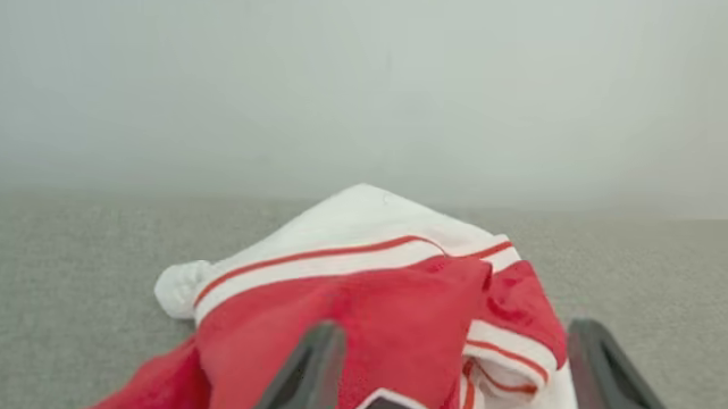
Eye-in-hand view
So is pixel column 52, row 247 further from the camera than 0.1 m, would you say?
yes
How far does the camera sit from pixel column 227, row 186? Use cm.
About 49.3 cm.
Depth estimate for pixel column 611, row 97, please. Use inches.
Depth: 21.0 in.
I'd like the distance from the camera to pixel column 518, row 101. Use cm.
I'd estimate 51.2 cm.
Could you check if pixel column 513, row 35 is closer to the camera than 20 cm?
no
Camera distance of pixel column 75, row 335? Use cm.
Roughly 22.2 cm from the viewpoint.
